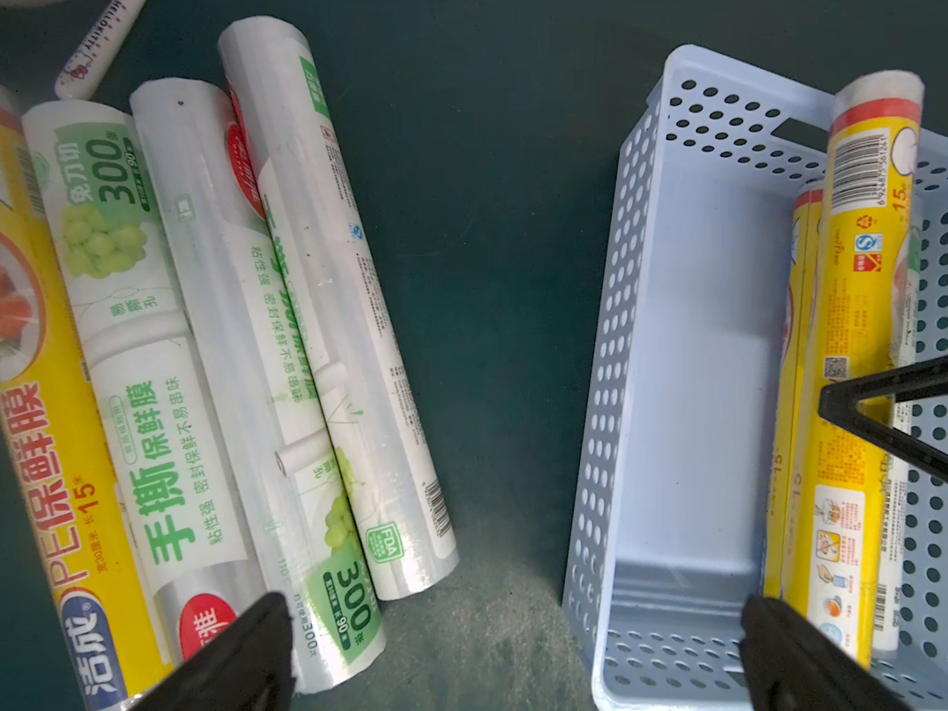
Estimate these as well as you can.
What forward distance along the gripper's pointing direction separates the fingertips from the white roll at (399, 505)? Tell me briefly.
Answer:
Approx. 12.3 cm.
Does the TCP fall short of the basket at (666, 551) after 8 cm along its heading? (Y/N)
Answer:
Y.
Moving forward 50 cm along where it's aimed, does the hand stay short of the yellow roll at (879, 104)? (Y/N)
Answer:
N.
